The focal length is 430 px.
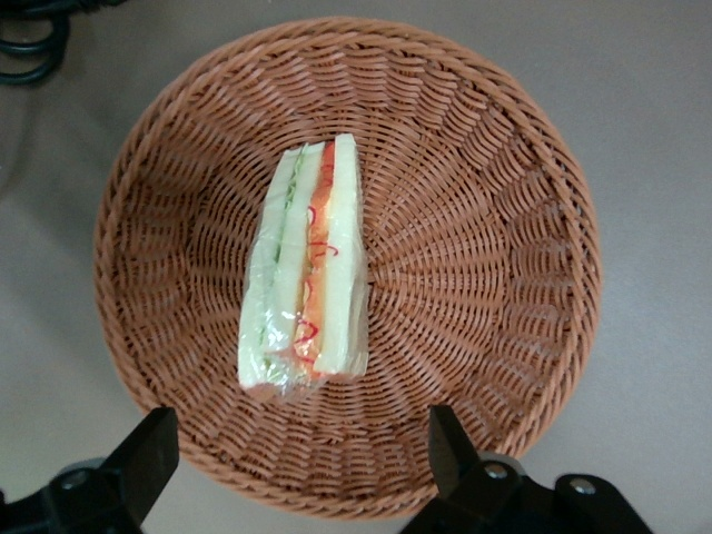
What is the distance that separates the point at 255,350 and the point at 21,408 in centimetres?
28.5

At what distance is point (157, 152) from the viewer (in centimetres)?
24.9

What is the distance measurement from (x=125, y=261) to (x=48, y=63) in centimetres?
15.0

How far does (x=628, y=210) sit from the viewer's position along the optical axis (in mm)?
279

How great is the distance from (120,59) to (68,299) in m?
0.18

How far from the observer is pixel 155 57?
28.9 centimetres

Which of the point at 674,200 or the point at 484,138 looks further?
the point at 674,200

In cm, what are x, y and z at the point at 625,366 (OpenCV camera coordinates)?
(18.3, 6.5, 29.5)

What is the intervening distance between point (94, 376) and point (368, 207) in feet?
0.82

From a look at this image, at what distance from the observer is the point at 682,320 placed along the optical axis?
0.29m

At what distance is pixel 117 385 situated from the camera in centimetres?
32.9

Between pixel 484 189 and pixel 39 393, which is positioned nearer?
pixel 484 189

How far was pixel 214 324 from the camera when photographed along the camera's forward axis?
29.9cm

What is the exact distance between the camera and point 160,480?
13.3 centimetres

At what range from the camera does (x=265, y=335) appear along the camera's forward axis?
0.592 feet

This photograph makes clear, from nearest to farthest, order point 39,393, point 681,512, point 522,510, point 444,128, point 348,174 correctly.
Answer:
point 522,510
point 348,174
point 444,128
point 681,512
point 39,393

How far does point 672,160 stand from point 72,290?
42.4 cm

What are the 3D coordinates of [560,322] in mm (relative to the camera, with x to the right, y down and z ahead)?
(113, 28, 243)

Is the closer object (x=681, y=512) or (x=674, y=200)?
(x=674, y=200)

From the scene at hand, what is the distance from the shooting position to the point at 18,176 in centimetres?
31.0

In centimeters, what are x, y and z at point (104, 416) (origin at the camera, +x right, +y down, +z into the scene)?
(-19.9, 11.2, 33.5)

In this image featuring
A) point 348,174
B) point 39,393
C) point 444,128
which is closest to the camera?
point 348,174

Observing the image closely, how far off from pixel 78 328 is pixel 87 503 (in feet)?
0.91
